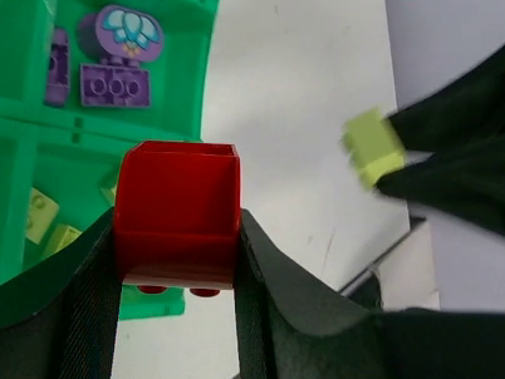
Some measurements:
Suppose the right side of the image were blacked out. Would the purple brick at (x=106, y=84) be hidden?
no
If you slide a card upward over the picture from the bottom, which of the yellow lego at (x=64, y=231) or the purple brick at (x=106, y=84) disappears sooner?
the yellow lego
